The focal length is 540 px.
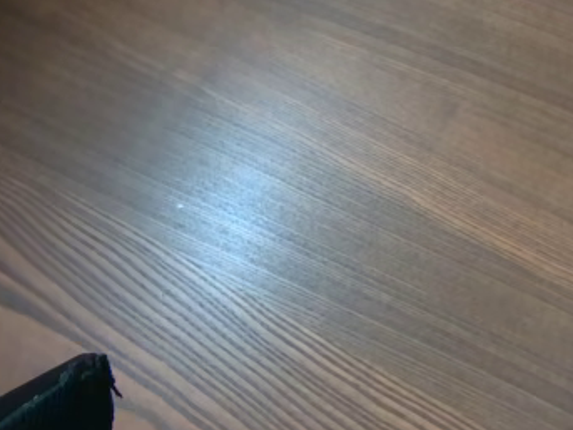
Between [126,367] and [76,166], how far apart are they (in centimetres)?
17.0

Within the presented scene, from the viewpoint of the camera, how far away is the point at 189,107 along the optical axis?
0.478m

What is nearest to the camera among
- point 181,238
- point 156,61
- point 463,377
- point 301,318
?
point 463,377

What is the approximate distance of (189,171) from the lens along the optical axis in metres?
0.461

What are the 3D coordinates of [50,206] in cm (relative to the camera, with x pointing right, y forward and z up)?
(-18.6, 47.1, 0.8)

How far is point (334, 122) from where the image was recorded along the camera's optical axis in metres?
0.454

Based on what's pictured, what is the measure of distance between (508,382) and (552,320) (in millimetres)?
57

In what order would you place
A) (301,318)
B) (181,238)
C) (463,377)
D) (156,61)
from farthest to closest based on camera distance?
(156,61)
(181,238)
(301,318)
(463,377)

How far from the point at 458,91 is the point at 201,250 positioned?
250 mm

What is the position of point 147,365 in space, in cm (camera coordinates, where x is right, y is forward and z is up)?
(-9.8, 42.1, -10.9)

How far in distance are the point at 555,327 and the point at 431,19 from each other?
28.5 cm

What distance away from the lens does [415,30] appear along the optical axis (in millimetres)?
469

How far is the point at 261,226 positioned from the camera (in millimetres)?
438

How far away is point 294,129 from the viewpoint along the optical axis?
0.458 meters

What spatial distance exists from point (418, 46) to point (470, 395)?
0.293 m

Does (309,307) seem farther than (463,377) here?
Yes

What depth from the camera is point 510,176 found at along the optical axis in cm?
41.8

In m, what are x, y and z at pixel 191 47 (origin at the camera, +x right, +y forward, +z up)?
(-0.083, 0.496, 0.149)

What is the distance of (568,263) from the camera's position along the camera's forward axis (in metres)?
0.391

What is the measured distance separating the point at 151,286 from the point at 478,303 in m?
0.249

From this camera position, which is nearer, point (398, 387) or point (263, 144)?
point (398, 387)

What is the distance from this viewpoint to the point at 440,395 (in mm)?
381
